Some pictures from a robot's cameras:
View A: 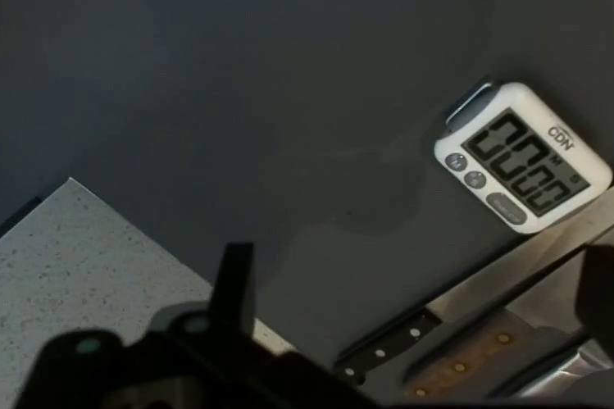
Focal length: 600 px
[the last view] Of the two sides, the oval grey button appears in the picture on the right.
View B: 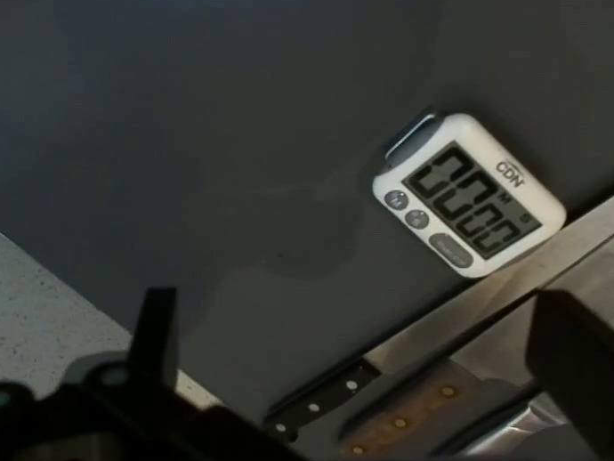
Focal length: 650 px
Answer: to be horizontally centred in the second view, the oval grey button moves left.
